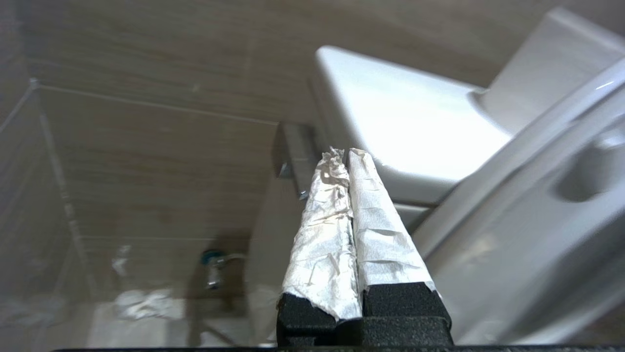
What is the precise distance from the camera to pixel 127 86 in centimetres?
39.4

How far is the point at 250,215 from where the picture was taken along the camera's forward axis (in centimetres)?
62.3

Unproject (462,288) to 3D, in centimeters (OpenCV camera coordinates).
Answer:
(9.9, 7.1, 21.1)

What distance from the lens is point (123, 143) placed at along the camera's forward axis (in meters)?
0.45

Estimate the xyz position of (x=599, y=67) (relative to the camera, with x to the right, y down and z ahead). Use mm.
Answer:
(230, -92, 255)

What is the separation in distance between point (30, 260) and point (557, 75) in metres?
0.61

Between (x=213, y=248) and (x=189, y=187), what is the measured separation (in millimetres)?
187

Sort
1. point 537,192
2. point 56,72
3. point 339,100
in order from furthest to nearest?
point 56,72 > point 339,100 > point 537,192

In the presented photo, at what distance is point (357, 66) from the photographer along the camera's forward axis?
304 mm

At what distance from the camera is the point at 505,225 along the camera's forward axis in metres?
0.18

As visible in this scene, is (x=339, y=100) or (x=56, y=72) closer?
(x=339, y=100)

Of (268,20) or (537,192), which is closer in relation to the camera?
(537,192)

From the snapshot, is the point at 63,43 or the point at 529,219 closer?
the point at 529,219

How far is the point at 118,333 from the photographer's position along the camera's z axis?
2.417ft

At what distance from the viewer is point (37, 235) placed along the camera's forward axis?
1.335ft

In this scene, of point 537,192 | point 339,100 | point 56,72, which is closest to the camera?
point 537,192

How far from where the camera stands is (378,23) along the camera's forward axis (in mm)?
406

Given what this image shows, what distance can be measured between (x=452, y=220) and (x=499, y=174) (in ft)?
0.12

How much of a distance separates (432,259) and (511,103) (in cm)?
20.0

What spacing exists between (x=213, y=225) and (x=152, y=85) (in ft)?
0.97

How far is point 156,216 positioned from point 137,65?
280 millimetres

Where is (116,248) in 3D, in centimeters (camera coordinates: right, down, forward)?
(-36.8, 12.4, 59.3)

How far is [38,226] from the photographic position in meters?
0.41
